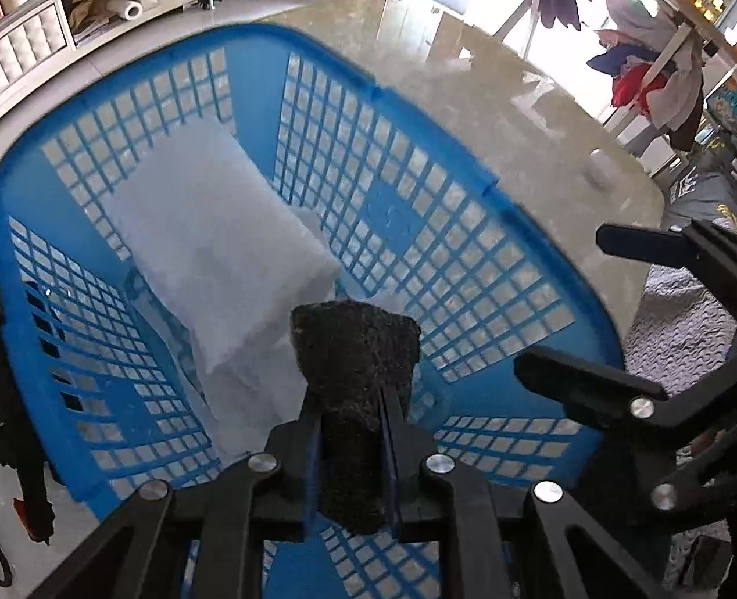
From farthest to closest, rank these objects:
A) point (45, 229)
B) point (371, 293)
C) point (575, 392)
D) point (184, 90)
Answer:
point (371, 293)
point (184, 90)
point (45, 229)
point (575, 392)

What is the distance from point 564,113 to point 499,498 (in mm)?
553

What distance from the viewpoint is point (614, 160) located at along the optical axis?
1.365 ft

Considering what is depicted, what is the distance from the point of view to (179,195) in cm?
15.3

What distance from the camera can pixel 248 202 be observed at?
0.503ft

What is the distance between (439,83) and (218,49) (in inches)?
11.83

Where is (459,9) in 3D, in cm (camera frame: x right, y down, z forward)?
(50.6, -151.3, 135.3)

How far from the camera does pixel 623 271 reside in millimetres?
321

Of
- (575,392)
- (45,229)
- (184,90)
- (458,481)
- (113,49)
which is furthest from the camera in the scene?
(113,49)

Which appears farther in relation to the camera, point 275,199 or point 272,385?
point 272,385

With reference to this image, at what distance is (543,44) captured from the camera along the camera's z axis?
124.1 cm

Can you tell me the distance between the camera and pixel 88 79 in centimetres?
80.4

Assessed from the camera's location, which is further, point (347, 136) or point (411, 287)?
point (411, 287)

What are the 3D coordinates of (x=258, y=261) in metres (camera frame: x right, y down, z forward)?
(-0.047, -0.017, 0.148)

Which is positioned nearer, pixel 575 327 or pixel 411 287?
pixel 575 327

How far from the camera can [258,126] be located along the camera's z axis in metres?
0.201

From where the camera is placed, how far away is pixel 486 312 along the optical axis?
17.1 centimetres

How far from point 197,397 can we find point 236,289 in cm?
9.0

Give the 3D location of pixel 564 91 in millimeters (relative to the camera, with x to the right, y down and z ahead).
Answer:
(344, -355, 465)

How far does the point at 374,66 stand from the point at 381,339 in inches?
14.51

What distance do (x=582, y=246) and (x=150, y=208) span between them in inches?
14.48

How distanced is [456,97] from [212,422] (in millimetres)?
410

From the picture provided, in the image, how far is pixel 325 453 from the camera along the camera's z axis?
10.2 centimetres
